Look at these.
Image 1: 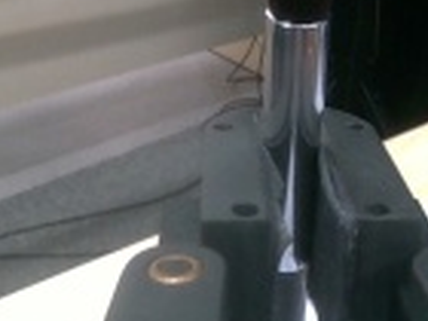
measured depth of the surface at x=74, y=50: 1.54 meters
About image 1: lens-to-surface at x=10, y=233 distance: 1.54 meters
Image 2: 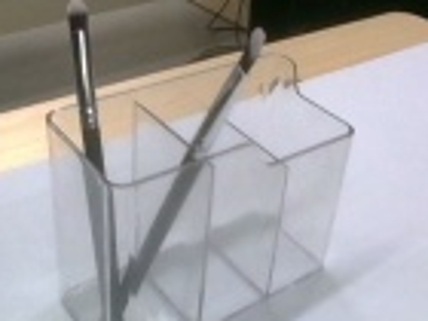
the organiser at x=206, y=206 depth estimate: 0.26 meters
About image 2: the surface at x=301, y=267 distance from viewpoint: 0.34 meters
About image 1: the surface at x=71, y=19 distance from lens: 1.49 meters
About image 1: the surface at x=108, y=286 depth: 0.45 meters
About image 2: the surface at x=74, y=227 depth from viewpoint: 0.27 meters
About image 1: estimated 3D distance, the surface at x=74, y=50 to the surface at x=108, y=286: 1.17 meters
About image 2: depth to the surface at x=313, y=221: 0.32 meters
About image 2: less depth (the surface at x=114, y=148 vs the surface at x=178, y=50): the surface at x=114, y=148
